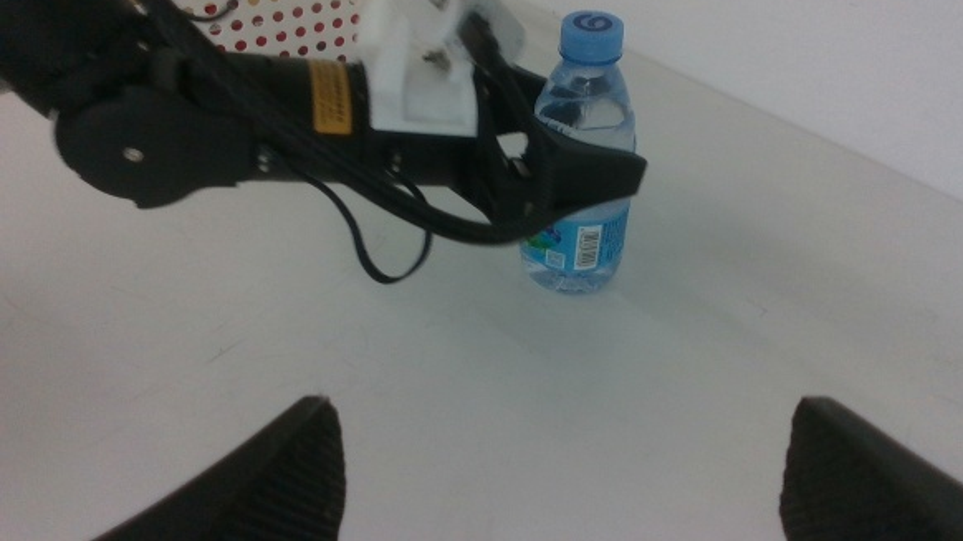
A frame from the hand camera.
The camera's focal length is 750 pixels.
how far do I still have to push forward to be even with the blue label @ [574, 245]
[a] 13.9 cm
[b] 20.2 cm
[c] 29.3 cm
[c] 29.3 cm
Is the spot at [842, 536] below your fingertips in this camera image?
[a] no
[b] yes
[b] yes
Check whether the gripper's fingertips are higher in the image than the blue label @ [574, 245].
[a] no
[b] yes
[a] no
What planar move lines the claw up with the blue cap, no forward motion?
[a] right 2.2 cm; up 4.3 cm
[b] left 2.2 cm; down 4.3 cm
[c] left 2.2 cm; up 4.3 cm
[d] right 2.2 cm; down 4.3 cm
[a] right 2.2 cm; up 4.3 cm
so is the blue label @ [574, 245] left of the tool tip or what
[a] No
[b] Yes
[a] No
